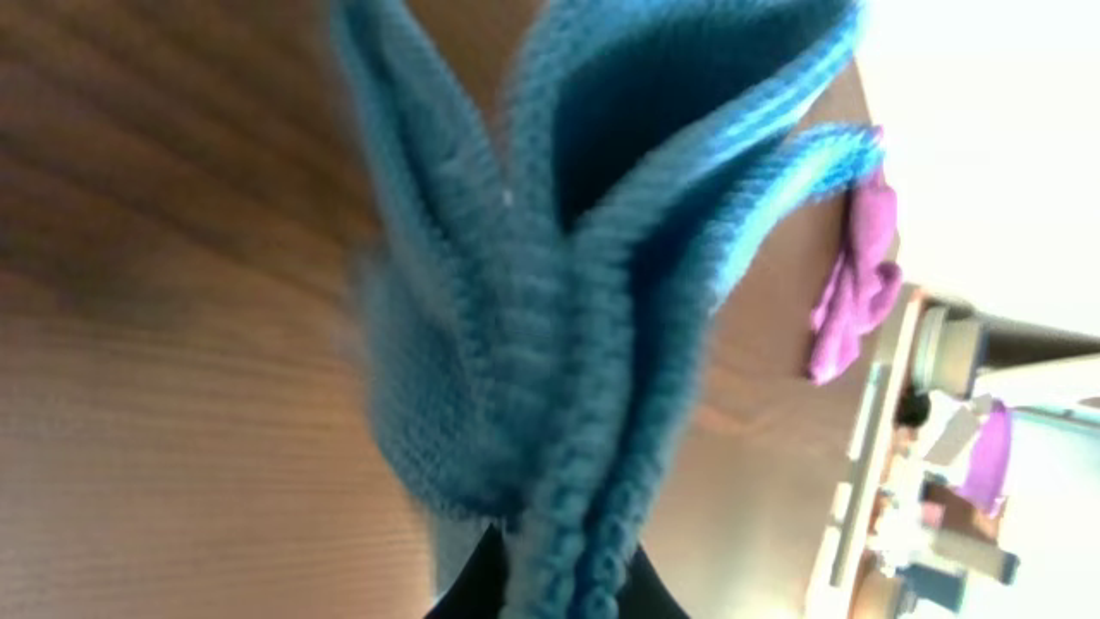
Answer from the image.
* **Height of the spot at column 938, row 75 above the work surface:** 5.0 centimetres.
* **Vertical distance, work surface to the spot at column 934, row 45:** 4.9 centimetres.
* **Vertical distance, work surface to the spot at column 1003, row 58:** 9.7 centimetres.
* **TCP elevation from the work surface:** 8.7 centimetres.
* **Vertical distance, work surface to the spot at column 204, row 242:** 0.0 centimetres.
